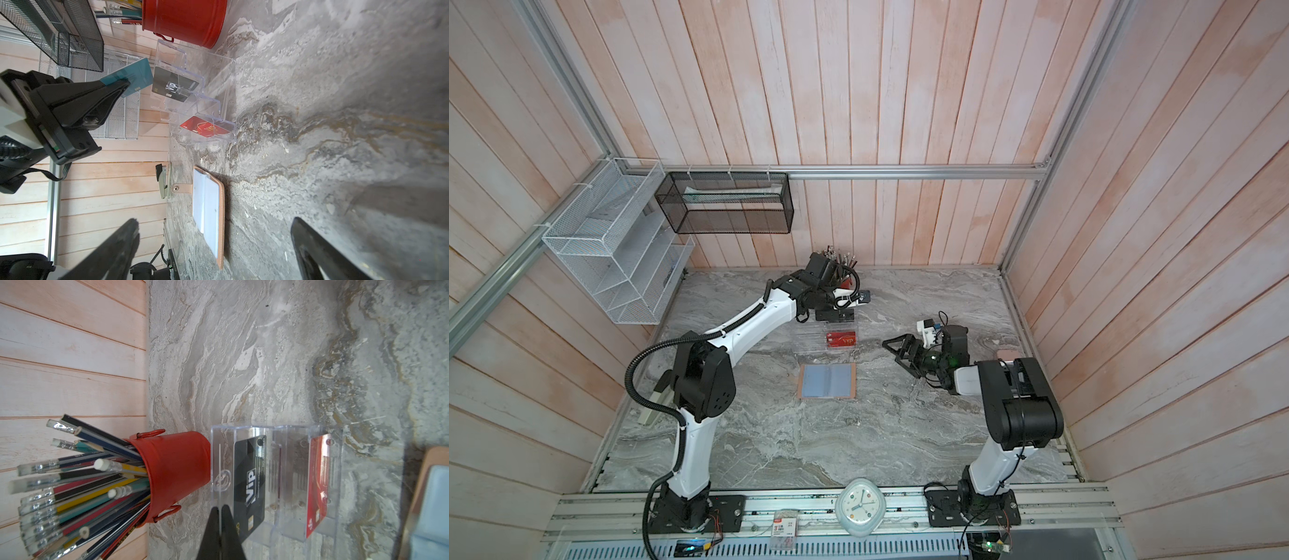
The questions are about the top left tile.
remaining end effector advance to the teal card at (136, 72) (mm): 141
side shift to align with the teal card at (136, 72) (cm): 9 to the left
